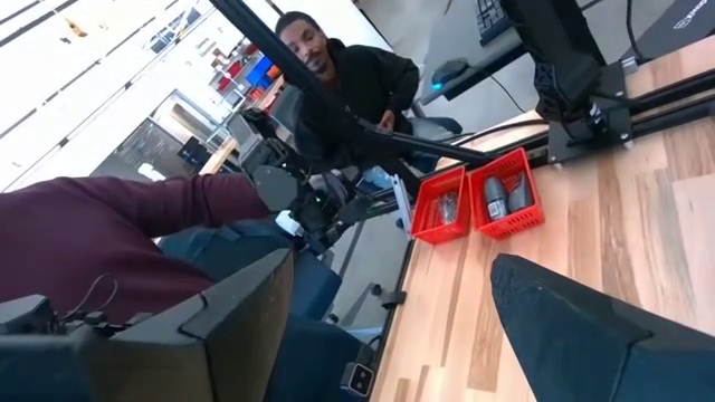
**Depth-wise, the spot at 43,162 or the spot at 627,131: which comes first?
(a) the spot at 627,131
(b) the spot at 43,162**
a

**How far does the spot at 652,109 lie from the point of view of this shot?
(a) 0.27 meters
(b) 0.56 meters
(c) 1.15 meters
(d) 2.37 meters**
b

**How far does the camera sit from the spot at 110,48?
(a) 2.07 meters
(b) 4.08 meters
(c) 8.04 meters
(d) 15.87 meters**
b

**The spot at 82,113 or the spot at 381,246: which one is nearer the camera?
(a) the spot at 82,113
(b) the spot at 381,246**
b

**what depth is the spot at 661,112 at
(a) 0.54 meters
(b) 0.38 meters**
a

